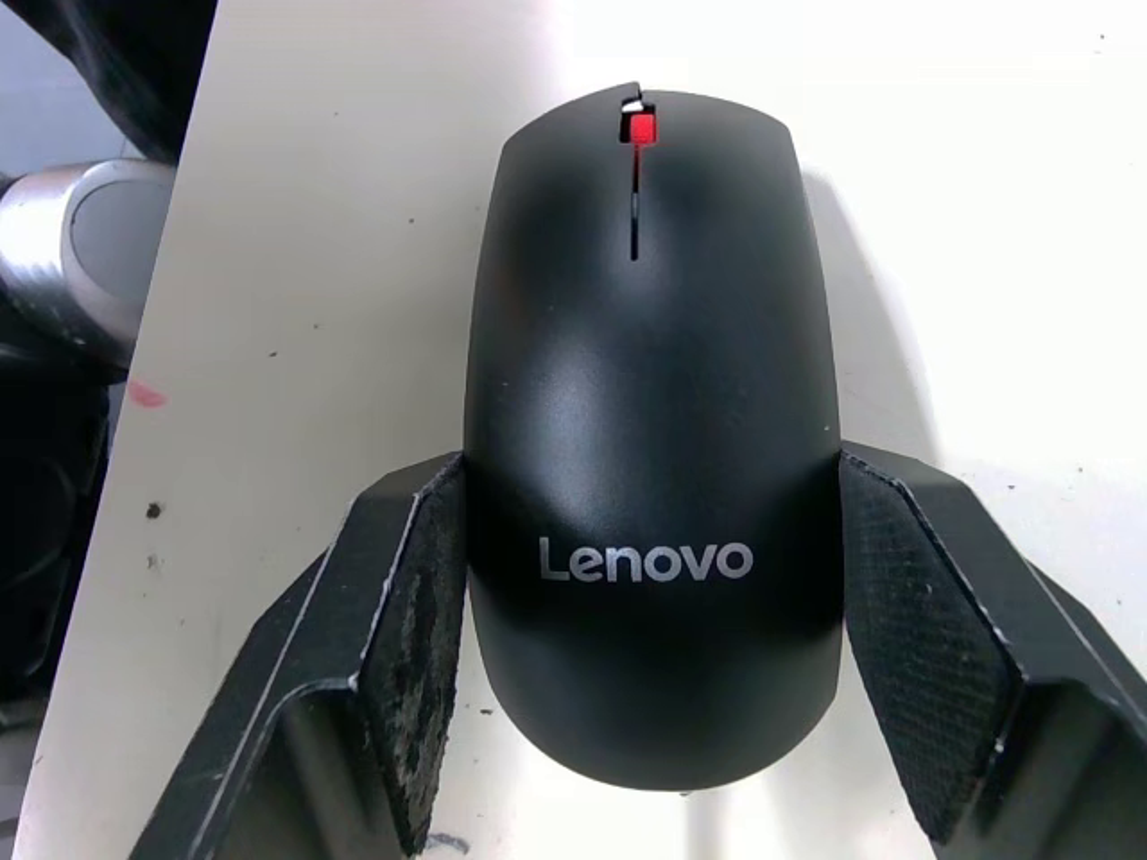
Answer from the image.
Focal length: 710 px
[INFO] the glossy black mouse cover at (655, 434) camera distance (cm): 8.5
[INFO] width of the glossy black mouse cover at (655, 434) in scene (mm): 50
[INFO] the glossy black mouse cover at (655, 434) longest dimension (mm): 99
